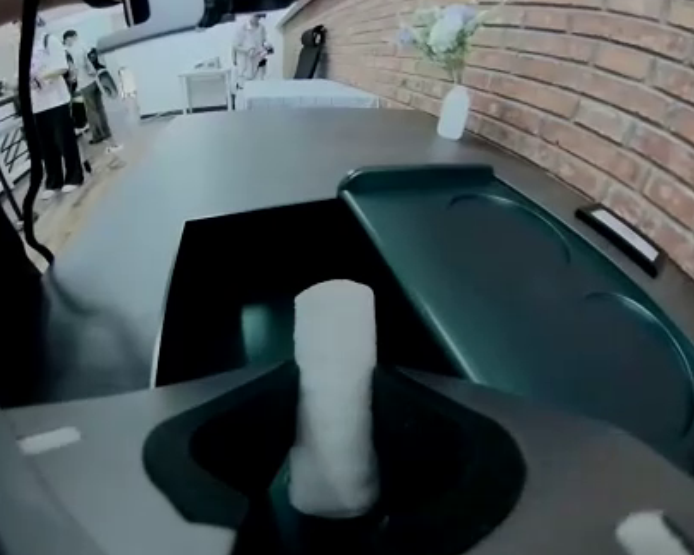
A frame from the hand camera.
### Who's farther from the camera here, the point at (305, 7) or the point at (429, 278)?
The point at (305, 7).

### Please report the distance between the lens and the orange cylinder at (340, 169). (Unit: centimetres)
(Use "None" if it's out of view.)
None

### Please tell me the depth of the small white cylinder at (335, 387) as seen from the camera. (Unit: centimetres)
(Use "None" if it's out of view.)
9.7 cm.

